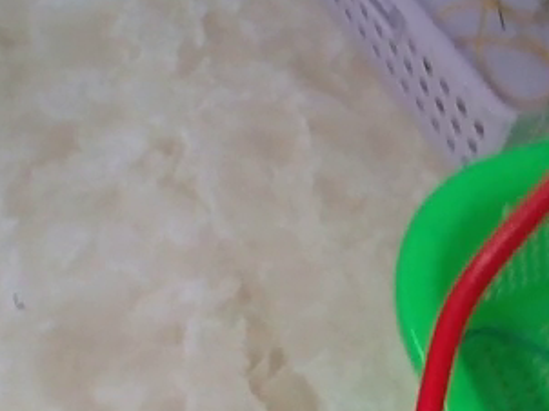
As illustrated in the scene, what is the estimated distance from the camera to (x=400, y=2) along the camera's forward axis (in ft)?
1.148

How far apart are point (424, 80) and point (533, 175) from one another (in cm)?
11.0

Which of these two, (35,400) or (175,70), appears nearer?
(35,400)

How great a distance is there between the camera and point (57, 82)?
421 millimetres

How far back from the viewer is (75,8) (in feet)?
1.481

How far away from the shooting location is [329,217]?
1.244 ft

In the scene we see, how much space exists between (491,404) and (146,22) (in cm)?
29.3

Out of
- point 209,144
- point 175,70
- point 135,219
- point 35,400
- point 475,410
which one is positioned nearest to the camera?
point 475,410

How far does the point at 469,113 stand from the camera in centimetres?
34.7

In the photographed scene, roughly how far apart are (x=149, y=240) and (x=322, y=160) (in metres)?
0.101

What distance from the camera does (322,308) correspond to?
13.78 inches

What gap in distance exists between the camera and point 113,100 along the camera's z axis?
1.365 ft

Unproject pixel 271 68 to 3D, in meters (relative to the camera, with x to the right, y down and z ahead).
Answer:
(0.000, -0.079, 0.434)

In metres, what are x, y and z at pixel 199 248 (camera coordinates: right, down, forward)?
(-0.036, 0.022, 0.367)

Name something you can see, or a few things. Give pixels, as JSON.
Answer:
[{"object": "red cable", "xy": [442, 340]}]

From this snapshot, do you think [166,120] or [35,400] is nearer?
[35,400]

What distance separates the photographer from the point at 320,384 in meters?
0.329

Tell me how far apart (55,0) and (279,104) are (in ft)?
0.475
